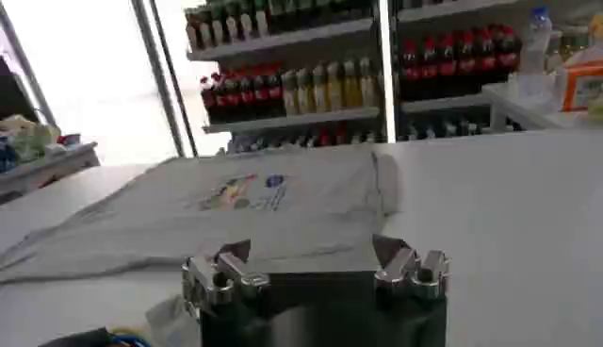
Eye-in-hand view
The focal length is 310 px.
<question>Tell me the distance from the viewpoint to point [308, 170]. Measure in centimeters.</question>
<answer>60.7 centimeters.</answer>
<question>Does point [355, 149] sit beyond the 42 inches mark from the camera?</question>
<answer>No.</answer>
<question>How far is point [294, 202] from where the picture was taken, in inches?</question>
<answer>19.4 inches.</answer>
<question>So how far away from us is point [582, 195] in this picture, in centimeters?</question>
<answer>38.5 centimeters.</answer>
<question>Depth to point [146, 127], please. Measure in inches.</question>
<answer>99.1 inches.</answer>
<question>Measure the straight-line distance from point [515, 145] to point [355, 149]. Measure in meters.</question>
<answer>0.297 meters.</answer>
